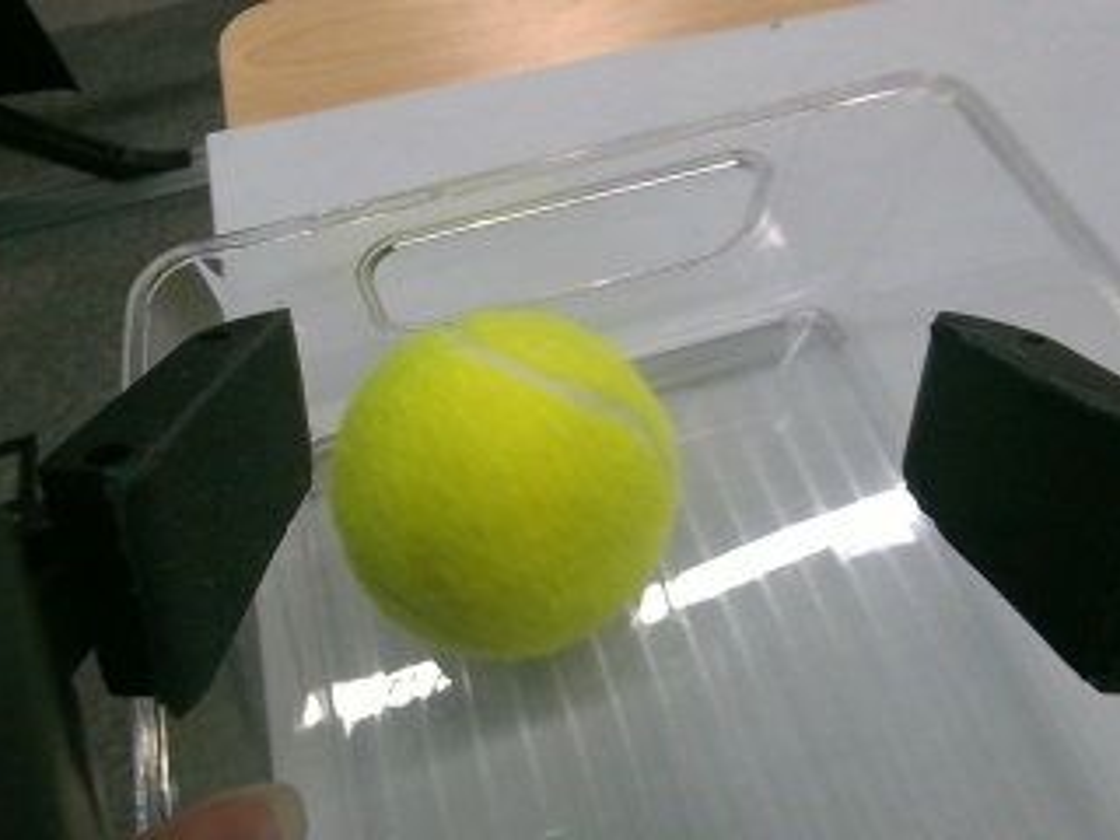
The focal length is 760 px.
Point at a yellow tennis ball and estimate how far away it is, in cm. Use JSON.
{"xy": [505, 481], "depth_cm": 12.2}
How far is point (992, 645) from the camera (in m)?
0.17
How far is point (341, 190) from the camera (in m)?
0.24
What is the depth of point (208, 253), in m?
0.13
